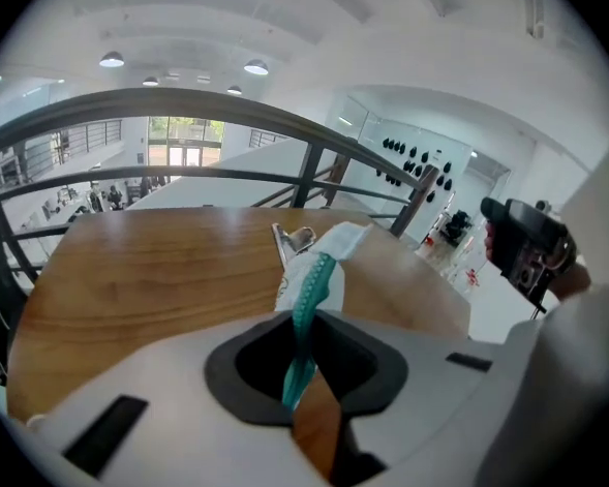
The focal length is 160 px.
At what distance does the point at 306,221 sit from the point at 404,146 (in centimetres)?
434.1

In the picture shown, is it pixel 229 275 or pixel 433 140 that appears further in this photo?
pixel 433 140

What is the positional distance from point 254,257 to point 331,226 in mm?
298

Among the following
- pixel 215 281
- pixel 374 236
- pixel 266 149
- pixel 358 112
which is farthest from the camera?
pixel 358 112

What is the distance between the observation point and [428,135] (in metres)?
2.603

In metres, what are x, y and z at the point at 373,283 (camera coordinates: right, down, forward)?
(0.161, 0.095, 0.344)

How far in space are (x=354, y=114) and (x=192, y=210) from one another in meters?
4.671

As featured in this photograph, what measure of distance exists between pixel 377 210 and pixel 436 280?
13.793ft

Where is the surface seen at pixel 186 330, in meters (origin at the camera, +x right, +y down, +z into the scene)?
(-0.147, 0.112, 0.155)

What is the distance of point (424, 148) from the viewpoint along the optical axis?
2765mm

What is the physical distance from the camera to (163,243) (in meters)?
0.240

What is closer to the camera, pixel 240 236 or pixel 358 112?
pixel 240 236

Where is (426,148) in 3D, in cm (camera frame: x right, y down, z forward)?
(287.2, -218.1, 272.6)

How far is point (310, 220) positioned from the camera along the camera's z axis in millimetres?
502

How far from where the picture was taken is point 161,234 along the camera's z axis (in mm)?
255

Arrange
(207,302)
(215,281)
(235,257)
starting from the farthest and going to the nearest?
(235,257) → (215,281) → (207,302)

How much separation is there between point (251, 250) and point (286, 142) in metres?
2.235

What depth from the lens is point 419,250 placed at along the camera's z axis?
2.942 m

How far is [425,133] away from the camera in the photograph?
2.645m

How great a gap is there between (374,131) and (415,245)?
3295 millimetres

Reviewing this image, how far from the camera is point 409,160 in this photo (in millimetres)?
3114

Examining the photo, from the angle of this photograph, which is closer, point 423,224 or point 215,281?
point 215,281

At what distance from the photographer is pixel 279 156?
2004 mm
